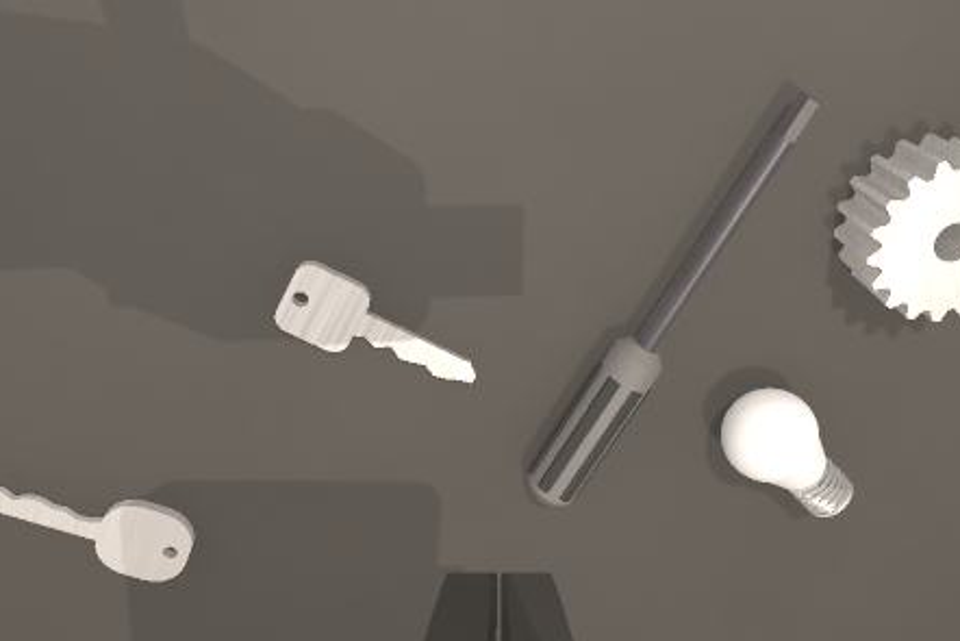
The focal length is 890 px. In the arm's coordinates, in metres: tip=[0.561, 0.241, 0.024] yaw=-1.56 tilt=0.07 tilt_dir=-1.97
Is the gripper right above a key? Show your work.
Key: at (350, 318)
Where the gripper would land: (476, 341)
Offset right in the picture ≈ -0.031 m
Offset up in the picture ≈ 0.008 m
Picture right, in the arm's axes = (cos(yaw), sin(yaw)) = (cos(-1.56), sin(-1.56)) = (0.011, -1.000)
Picture up, in the arm's axes = (-sin(yaw), cos(yaw)) = (1.000, 0.011)
Move = offset right × picture right + offset up × picture up = -0.031 × (0.011, -1.000) + 0.008 × (1.000, 0.011) = (0.008, 0.031) m
Goal = tip + move = (0.561, 0.241) + (0.008, 0.031) = (0.569, 0.272) m
Distance to move = √(0.008² + 0.031²) = 0.032 m
Lined up (within 0.02 m)? 0.032 ≥ 0.02, so no
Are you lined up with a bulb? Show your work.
Bulb: at (785, 448)
Where the gripper would land: (476, 341)
Offset right in the picture ≈ 0.077 m
Offset up in the picture ≈ -0.020 m
Picture right, in the arm's axes = (cos(yaw), sin(yaw)) = (cos(-1.56), sin(-1.56)) = (0.011, -1.000)
Picture up, in the arm's axes = (-sin(yaw), cos(yaw)) = (1.000, 0.011)
Move = offset right × picture right + offset up × picture up = 0.077 × (0.011, -1.000) + (-0.020) × (1.000, 0.011) = (-0.019, -0.077) m
Goal = tip + move = (0.561, 0.241) + (-0.019, -0.077) = (0.542, 0.164) m
Distance to move = √((-0.019)² + (-0.077)²) = 0.079 m
Lined up (within 0.02 m)? 0.079 ≥ 0.02, so no
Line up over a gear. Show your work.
Gear: at (919, 207)
Where the gripper would land: (476, 341)
Offset right in the picture ≈ 0.098 m
Offset up in the picture ≈ 0.041 m
Picture right, in the arm's axes = (cos(yaw), sin(yaw)) = (cos(-1.56), sin(-1.56)) = (0.011, -1.000)
Picture up, in the arm's axes = (-sin(yaw), cos(yaw)) = (1.000, 0.011)
Move = offset right × picture right + offset up × picture up = 0.098 × (0.011, -1.000) + 0.041 × (1.000, 0.011) = (0.042, -0.098) m
Goal = tip + move = (0.561, 0.241) + (0.042, -0.098) = (0.603, 0.143) m
Distance to move = √(0.042² + (-0.098)²) = 0.107 m
Already lined up (within 0.02 m)? 0.107 ≥ 0.02, so no
